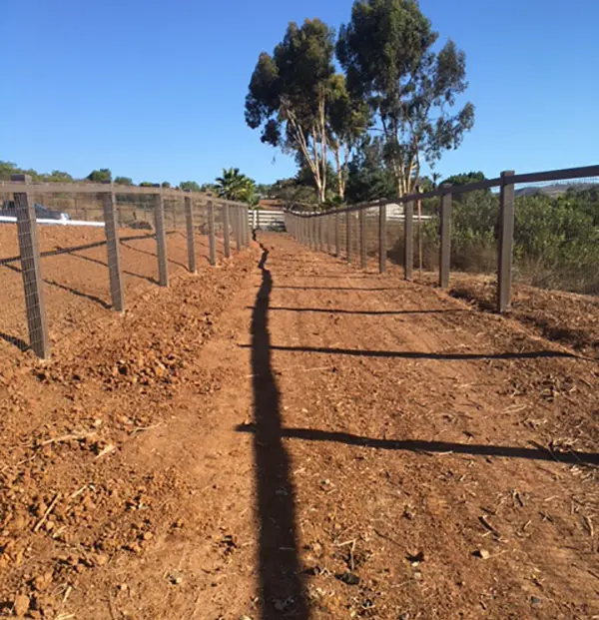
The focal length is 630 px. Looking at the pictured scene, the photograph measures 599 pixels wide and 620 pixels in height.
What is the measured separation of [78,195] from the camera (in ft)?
29.6

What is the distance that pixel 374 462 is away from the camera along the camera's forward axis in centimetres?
365

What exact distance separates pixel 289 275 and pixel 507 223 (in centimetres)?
660

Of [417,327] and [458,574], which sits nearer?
[458,574]

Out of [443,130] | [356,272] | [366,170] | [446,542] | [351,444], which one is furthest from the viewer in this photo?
[366,170]

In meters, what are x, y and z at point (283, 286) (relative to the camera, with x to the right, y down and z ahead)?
(-0.30, -0.44, 11.48)

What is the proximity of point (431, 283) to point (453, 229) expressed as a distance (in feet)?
12.1

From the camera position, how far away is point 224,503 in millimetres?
3207

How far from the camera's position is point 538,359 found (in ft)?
18.3

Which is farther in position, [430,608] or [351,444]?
[351,444]

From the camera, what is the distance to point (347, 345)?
6508 mm

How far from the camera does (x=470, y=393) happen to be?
483cm

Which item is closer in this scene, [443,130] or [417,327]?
[417,327]

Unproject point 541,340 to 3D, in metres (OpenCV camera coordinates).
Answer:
(2.36, 0.30, 6.16)

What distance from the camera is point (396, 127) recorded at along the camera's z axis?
39.4 metres

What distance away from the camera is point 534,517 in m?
3.04

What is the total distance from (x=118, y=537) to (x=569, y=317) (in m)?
5.57

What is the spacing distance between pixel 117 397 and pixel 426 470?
2.37 metres

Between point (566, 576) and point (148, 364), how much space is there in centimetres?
378

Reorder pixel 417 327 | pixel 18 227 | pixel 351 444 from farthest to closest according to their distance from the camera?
1. pixel 417 327
2. pixel 18 227
3. pixel 351 444

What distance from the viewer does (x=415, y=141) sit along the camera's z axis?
39062 millimetres

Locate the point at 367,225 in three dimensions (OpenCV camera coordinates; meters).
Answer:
(1.80, -2.24, 16.66)

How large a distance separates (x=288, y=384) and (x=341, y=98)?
136 ft
